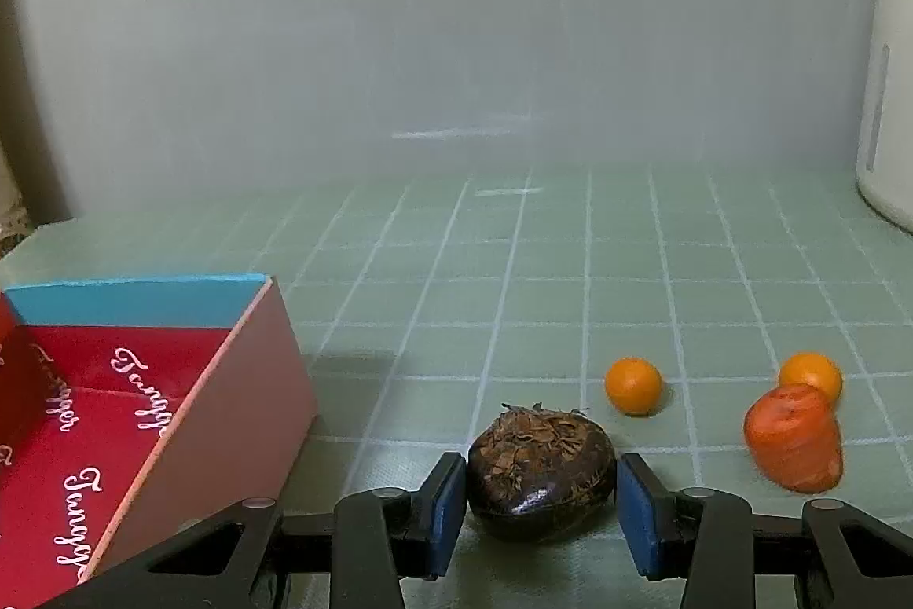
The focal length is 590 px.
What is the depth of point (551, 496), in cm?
13.2
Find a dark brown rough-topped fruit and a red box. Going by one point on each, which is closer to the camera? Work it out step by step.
Dark brown rough-topped fruit: at (544, 471), depth ≈ 13.4 cm
Red box: at (151, 295), depth ≈ 17.5 cm
Compare the depths: 13.4 < 17.5
Closer to the camera: dark brown rough-topped fruit
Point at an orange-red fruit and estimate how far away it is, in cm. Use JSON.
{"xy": [795, 448], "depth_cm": 15.8}
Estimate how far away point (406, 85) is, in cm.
38.5
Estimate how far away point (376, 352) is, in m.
0.230
